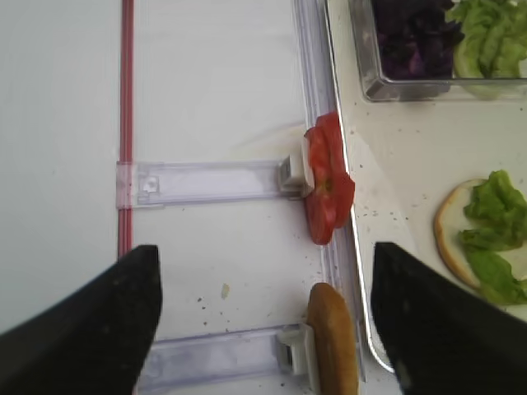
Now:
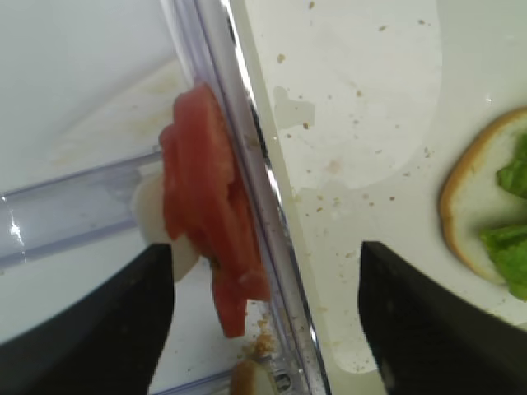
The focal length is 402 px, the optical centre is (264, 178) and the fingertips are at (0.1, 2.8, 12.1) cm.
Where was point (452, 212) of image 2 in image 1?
[441, 226]
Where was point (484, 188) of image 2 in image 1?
[457, 215]
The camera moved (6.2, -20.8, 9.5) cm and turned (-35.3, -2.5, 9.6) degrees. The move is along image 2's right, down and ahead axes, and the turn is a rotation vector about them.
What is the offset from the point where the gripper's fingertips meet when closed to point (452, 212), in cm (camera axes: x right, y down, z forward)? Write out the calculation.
Match in image 1: (441, 226)
Lens distortion: small
Corrected for the turn = (441, 226) rotated by (35.3, 2.5, -9.6) degrees = (476, -82)
Parallax in y = -82 − 212 = -294 px
Pixels from centre = -82 − 178 = -260 px
Depth = (focal length × move down − pixels from centre × move ahead) / parallax = (402 × (-20.8) − (-260) × 9.5) / (-294) = (-8361.6 − (-2470)) / (-294) = -5891.6 / (-294) = 20.0 cm
Right of the camera ≈ 9.2 cm
Down from the camera ≈ 1.7 cm
Offset = (right, down, depth) − fingertips = (9.2, 1.7, 20.0) − (0.1, 2.8, 12.1) = (9.1, -1.1, 7.9) cm
Between the fingers? no
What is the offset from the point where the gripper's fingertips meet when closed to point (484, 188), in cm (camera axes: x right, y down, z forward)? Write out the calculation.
Match in image 1: (457, 215)
Lens distortion: small
Corrected for the turn = (457, 215) rotated by (35.3, 2.5, -9.6) degrees = (498, -101)
Parallax in y = -101 − 188 = -289 px
Pixels from centre = -101 − 178 = -279 px
Depth = (focal length × move down − pixels from centre × move ahead) / parallax = (402 × (-20.8) − (-279) × 9.5) / (-289) = (-8361.6 − (-2650.5)) / (-289) = -5711.1 / (-289) = 19.8 cm
Right of the camera = (x − centre x) × depth / focal length = (484 − 264) × 19.8 / 402 = 10.8 cm
Down from the camera = (y − centre y) × depth / focal length = (188 − 178) × 19.8 / 402 = 0.5 cm
Offset = (right, down, depth) − fingertips = (10.8, 0.5, 19.8) − (0.1, 2.8, 12.1) = (10.7, -2.3, 7.7) cm
Between the fingers? no
